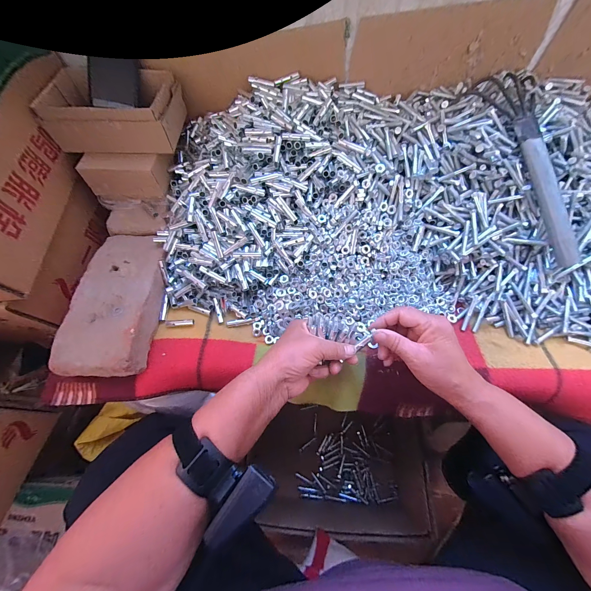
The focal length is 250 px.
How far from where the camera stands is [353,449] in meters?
0.699

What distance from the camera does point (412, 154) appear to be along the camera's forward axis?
1.289ft

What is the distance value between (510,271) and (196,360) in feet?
1.645

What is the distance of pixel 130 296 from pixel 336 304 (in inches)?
12.28

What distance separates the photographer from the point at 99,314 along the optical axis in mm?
366

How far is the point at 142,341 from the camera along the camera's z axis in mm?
369

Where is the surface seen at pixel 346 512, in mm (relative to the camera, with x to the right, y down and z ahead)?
(130, 550, 643)

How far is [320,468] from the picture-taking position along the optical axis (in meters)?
0.682

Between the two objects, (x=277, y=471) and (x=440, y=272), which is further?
(x=277, y=471)

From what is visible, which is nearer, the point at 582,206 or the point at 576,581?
the point at 576,581

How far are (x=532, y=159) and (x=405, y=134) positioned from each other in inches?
6.99

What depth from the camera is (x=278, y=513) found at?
630 millimetres

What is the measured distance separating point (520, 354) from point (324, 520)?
59.7 centimetres

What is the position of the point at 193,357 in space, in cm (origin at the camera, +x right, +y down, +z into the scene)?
(-15.4, 9.5, 38.3)

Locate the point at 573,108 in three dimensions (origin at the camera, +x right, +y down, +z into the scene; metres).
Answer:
(0.429, -0.289, 0.391)

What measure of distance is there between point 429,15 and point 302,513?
101.1 cm

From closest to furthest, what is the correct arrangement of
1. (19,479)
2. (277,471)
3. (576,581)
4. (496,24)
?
(576,581) < (496,24) < (19,479) < (277,471)

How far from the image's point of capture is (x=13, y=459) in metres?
0.405

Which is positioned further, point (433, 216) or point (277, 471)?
point (277, 471)

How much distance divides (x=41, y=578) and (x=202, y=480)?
123mm

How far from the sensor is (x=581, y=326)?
37.4cm

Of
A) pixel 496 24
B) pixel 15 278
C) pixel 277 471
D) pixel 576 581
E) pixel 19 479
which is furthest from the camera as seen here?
pixel 277 471

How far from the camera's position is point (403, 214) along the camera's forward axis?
39.4cm
